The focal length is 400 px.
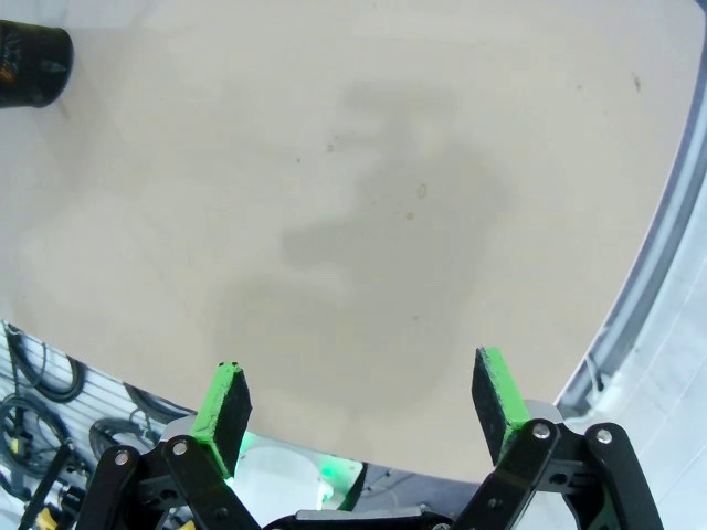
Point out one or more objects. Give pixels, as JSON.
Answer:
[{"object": "holder", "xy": [33, 66]}]

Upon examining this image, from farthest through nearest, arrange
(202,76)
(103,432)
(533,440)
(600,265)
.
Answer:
(103,432) > (600,265) > (202,76) > (533,440)

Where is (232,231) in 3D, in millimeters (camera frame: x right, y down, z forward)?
(-101, -35, 320)

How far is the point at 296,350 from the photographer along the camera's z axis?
14.11 inches

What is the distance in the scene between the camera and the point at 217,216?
1.036 feet

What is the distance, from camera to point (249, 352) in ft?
1.181

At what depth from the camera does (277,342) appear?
356 mm

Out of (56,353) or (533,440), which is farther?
(56,353)

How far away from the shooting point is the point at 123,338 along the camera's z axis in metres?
0.357

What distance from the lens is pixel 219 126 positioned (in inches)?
11.41

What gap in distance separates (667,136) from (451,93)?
224 millimetres

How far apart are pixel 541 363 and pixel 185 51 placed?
0.431 meters

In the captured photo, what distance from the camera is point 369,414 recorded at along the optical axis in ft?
1.261

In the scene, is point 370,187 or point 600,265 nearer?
point 370,187

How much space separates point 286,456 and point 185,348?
292 millimetres

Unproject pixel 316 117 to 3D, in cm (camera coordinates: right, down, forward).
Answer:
(-2.9, -11.9, 28.8)

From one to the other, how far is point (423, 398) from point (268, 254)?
202mm

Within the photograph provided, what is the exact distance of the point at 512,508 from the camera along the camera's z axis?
0.227 feet
